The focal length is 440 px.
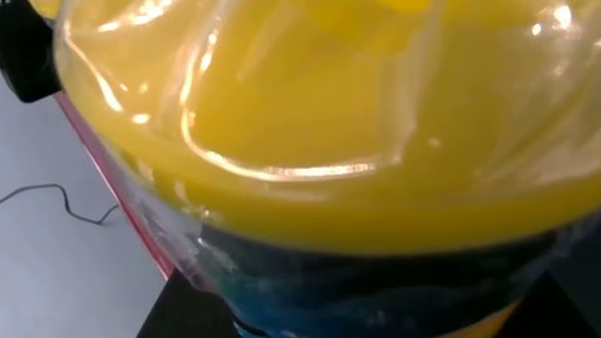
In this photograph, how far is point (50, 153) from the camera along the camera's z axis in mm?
1609

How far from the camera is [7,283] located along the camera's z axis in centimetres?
133.8

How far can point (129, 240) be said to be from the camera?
1.35 m

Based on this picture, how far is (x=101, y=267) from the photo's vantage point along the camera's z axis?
1321 millimetres

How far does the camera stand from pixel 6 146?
1656 millimetres

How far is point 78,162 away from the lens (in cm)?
155.7

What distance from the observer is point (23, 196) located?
4.978ft

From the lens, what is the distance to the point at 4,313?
1283 mm
